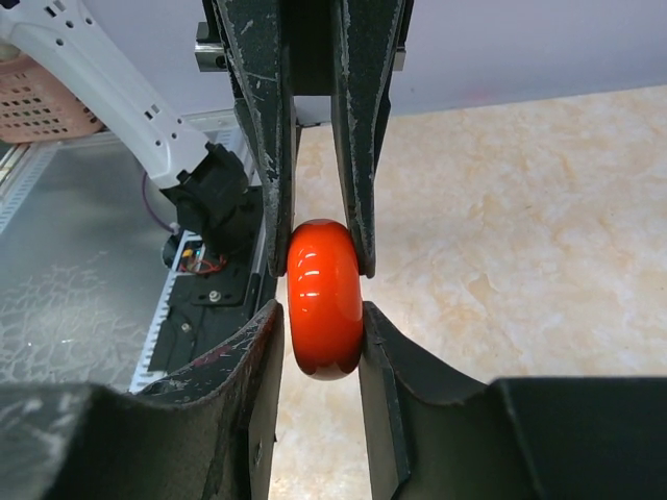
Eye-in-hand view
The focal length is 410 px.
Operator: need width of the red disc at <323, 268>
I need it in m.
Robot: 0.020 m
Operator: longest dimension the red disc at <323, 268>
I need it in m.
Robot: 0.046 m
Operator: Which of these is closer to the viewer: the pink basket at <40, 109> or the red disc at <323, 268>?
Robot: The red disc
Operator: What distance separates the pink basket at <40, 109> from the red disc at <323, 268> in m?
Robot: 0.854 m
